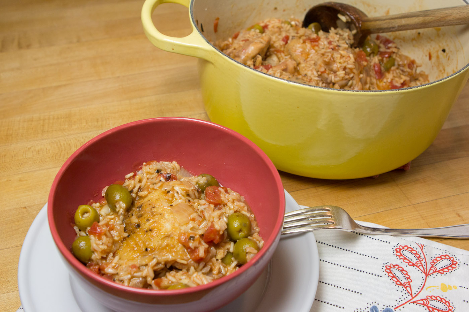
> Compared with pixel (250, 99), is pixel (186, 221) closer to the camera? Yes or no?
Yes
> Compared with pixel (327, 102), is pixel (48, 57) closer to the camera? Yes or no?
No
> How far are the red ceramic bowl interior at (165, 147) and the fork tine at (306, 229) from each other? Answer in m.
Just about 0.123 m.
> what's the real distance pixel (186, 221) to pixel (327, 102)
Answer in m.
My estimate is 0.133 m.
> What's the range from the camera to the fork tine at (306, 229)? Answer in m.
0.431 m or so.
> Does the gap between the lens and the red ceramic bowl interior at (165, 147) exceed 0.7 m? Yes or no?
No
